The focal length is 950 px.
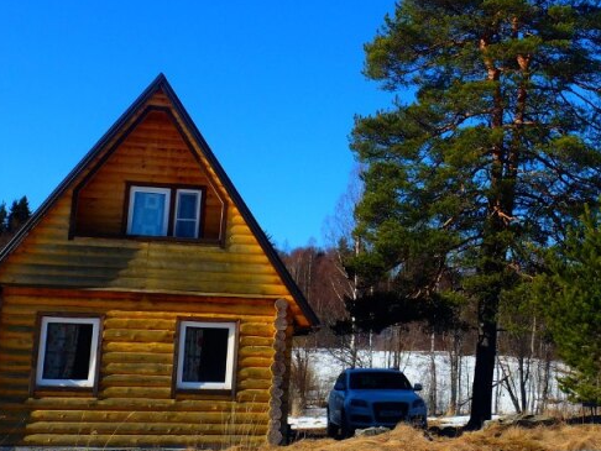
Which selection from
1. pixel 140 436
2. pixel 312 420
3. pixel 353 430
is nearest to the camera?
pixel 140 436

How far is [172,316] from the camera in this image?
20646 mm

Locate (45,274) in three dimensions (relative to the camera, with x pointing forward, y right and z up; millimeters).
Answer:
(20362, -5115, -954)

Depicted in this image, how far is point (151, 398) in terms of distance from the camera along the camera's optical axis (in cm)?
2036

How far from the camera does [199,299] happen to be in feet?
68.0

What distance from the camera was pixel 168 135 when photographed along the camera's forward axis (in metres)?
21.2

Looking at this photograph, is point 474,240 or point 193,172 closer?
point 193,172

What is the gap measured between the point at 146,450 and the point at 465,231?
1110cm

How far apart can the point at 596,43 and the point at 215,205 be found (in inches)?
504

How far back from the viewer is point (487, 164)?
85.7ft

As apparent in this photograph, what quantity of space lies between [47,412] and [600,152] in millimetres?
15096

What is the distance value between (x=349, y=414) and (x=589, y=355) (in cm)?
714

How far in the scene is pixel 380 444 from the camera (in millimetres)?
17957

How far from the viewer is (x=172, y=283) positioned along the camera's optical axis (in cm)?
2058

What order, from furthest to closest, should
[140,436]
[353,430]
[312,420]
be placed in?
[312,420], [353,430], [140,436]

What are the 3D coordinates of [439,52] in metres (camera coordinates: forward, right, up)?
(28.06, 4.16, 5.19)

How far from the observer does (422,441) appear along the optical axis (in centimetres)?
1825

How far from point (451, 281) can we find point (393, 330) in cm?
3256

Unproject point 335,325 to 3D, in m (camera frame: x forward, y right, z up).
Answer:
(27.65, 1.04, -2.83)

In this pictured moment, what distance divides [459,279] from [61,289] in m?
11.2

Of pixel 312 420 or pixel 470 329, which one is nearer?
pixel 470 329

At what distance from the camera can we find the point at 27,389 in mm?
20232

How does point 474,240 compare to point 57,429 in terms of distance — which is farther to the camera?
point 474,240
